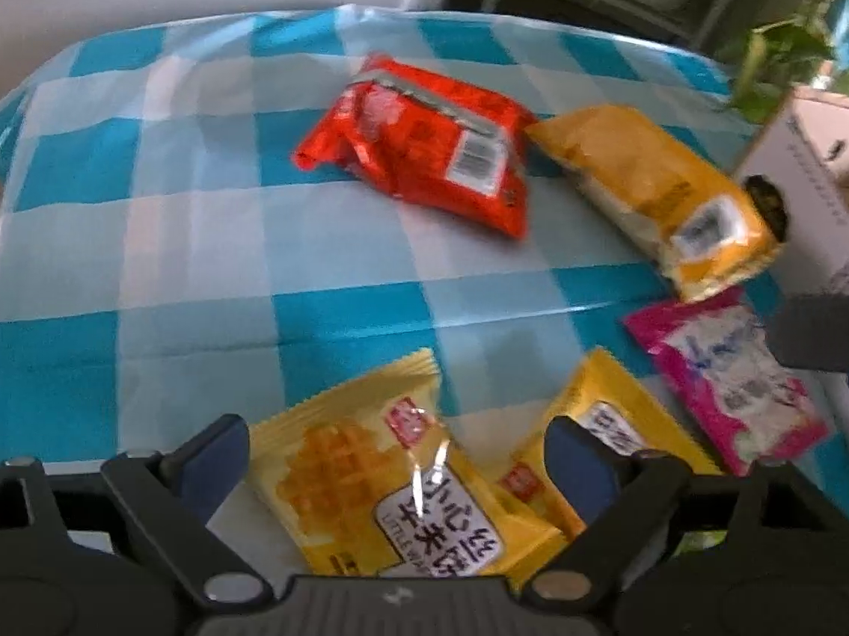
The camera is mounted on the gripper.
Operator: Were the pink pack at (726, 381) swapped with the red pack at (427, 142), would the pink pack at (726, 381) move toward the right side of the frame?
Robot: no
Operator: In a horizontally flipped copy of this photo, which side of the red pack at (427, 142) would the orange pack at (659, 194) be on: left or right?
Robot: left
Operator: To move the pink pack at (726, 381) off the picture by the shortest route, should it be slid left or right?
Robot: right
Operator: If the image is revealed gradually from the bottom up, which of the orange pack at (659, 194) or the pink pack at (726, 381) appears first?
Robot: the pink pack
